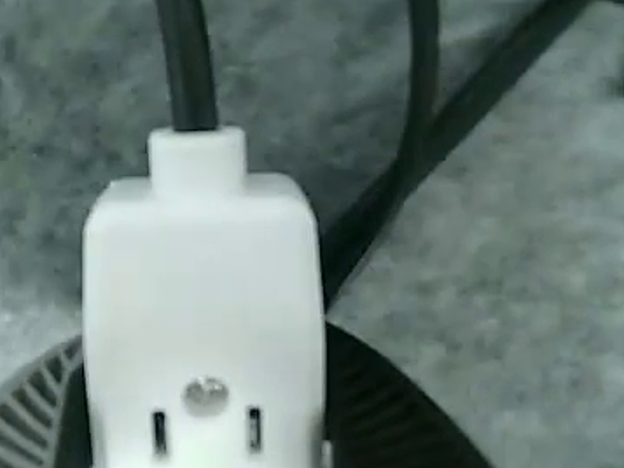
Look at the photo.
How far off is point (497, 276) from whoever took this picture, in cm? -> 13.6 cm.
Give me the direct distance from the white outlet socket @ (207, 358) to point (51, 191). In cm, please. -> 3.9 cm.
Which is nearer to the camera, would you say: point (406, 367) or the white outlet socket @ (207, 358)? -> The white outlet socket @ (207, 358).
how far away is point (388, 440) from the camera in this shot
In cm, please. -> 9.9 cm.
Need depth of point (51, 191) from the camera. In cm, please. -> 11.9 cm.
